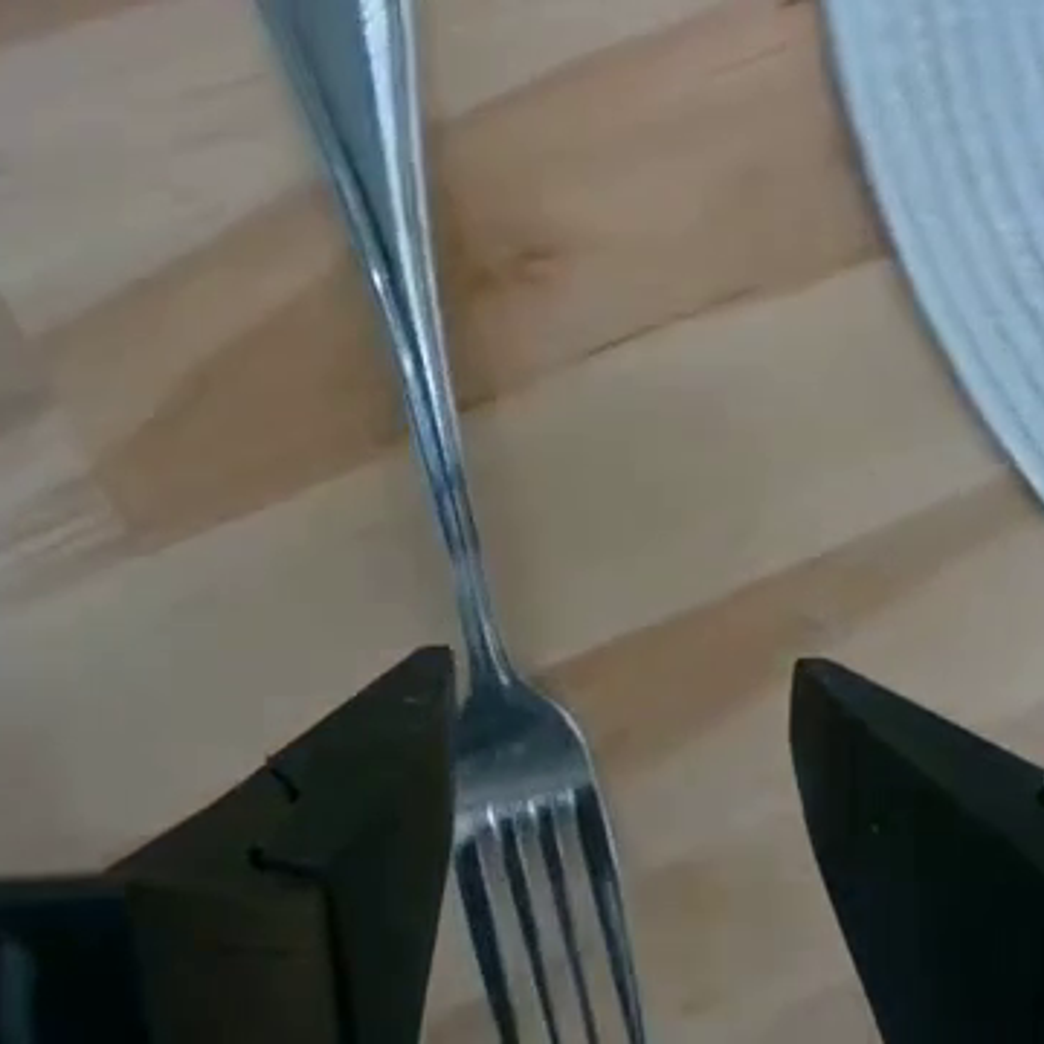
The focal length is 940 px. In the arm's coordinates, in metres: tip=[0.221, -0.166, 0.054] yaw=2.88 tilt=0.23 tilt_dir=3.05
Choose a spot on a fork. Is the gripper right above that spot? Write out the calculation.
Fork: pixel (445, 497)
Where the gripper would land: (543, 555)
Gap right in the image ≈ -0.016 m
Gap up in the image ≈ 0.011 m
Image right, in the arm's axes = (cos(yaw), sin(yaw)) = (cos(2.88), sin(2.88)) = (-0.966, 0.259)
Image up, in the arm's axes = (-sin(yaw), cos(yaw)) = (-0.259, -0.966)
Move = gap right · image right + gap up · image up = -0.016 · (-0.966, 0.259) + 0.011 · (-0.259, -0.966) = (0.013, -0.015) m
Target = tip + move = (0.221, -0.166) + (0.013, -0.015) = (0.234, -0.181) m
Length of the move = √(0.013² + (-0.015)²) = 0.01985 m
Lined up (within 0.02 m)? 0.01985 < 0.02, so yes
